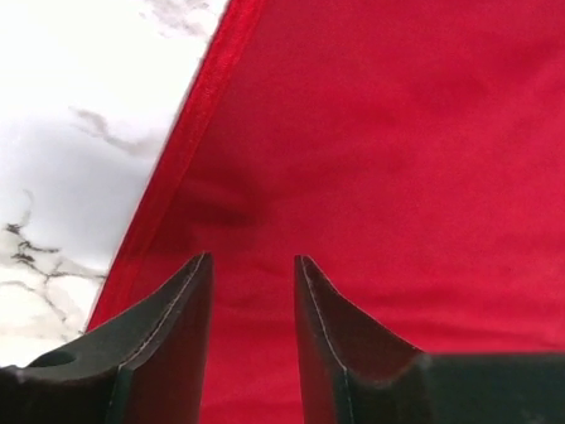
Looking through the camera, the surface at (372,109) is about six inches away.
Depth-wise, the surface at (549,256) exceeds the surface at (241,307) by two inches.
Of the surface at (425,242) and the surface at (138,198), the one with the larger depth is the surface at (425,242).
The surface at (146,210) lies at roughly six inches from the camera.
The surface at (242,9) appears at a camera distance of five inches.
